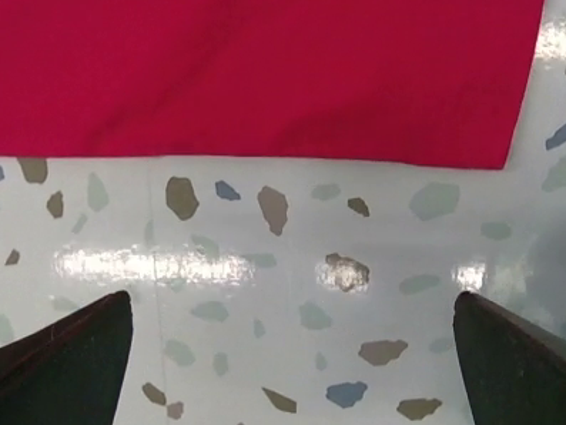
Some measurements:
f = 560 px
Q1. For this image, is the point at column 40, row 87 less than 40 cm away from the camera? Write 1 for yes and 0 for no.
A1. 1

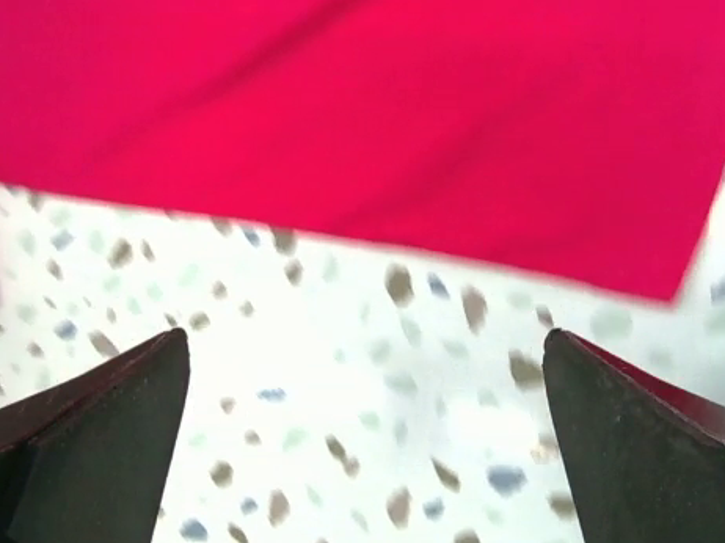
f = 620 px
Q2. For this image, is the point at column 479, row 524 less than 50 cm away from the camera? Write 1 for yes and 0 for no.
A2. 1

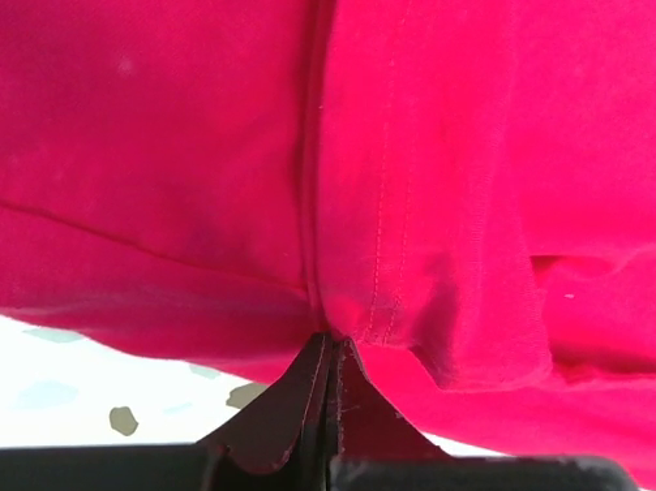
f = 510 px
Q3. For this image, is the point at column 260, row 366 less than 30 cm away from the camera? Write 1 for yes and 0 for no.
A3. 1

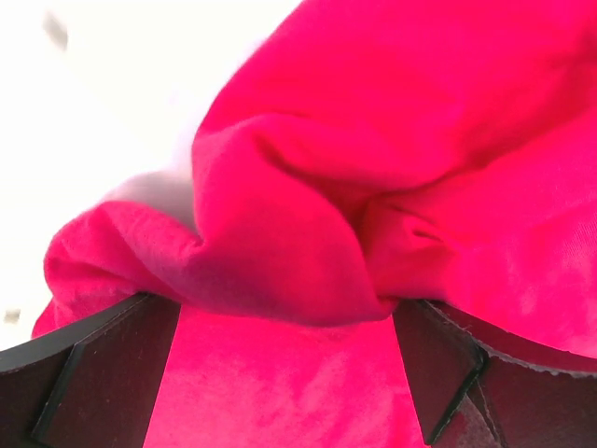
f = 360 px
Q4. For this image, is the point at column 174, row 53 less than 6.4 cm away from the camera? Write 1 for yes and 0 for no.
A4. 0

